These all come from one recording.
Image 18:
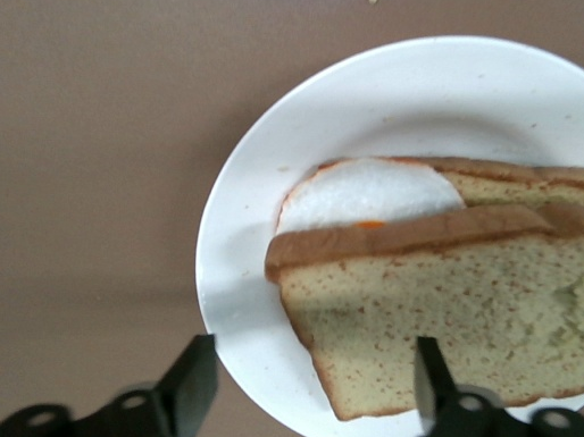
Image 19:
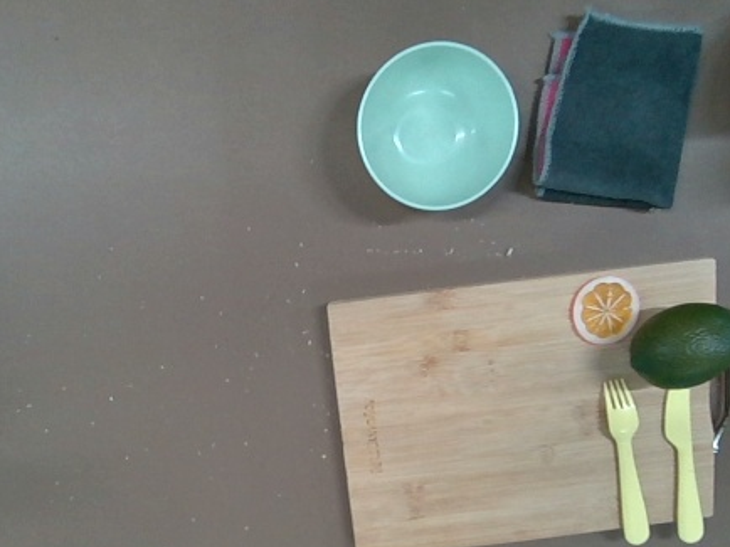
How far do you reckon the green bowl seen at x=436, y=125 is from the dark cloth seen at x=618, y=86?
roughly 0.145 meters
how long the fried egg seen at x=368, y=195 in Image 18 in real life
roughly 0.075 meters
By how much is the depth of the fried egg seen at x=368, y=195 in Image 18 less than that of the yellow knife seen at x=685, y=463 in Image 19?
0.375 meters
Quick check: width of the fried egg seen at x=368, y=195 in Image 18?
roughly 0.029 meters
